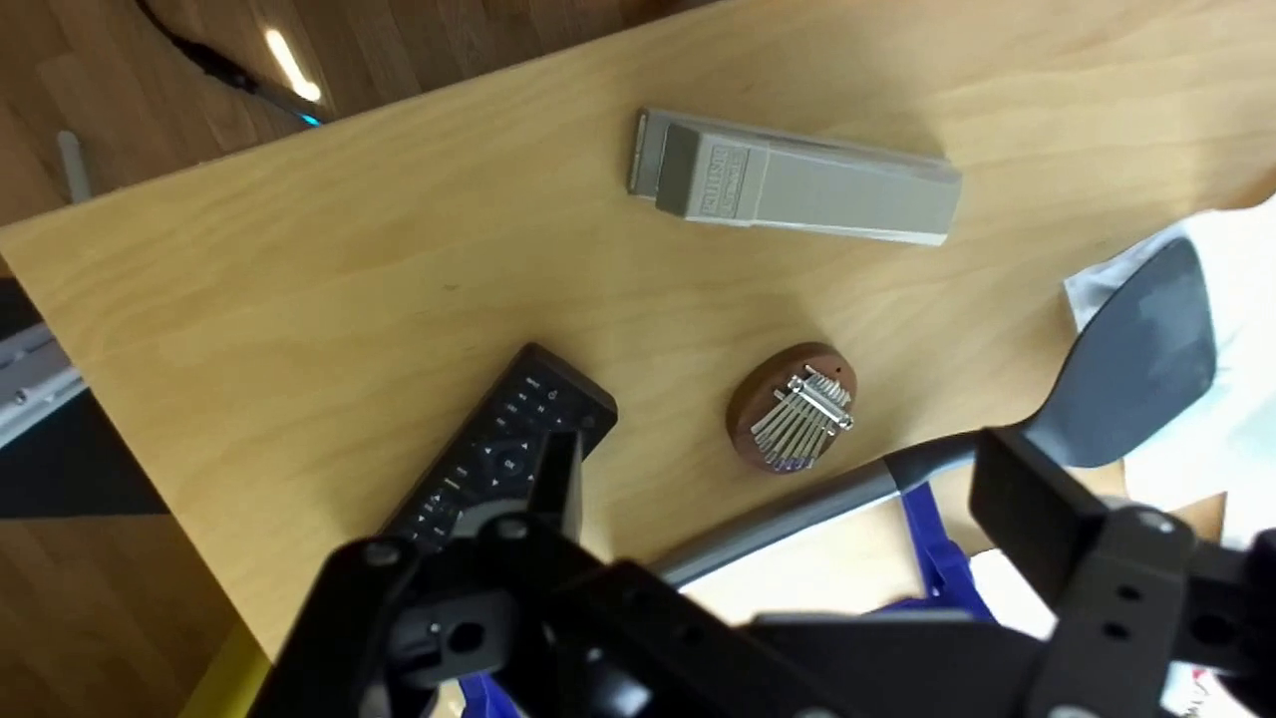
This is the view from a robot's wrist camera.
> Is the breadth of the round brown thumb piano near (794, 408) smaller than 20 cm? Write 1 for yes and 0 for no.
1
> Please compare the round brown thumb piano near (794, 408) and the long grey stapler near (818, 179) and say which is nearer to the camera.
long grey stapler
> Distance between the long grey stapler near (818, 179) and the round brown thumb piano near (794, 408) please
Measure in centimeters. Leave out the unit.
11.6
> what depth is the pale wooden worktop near (398, 248) at
Measure in centimeters. Leave out the unit.
32.5
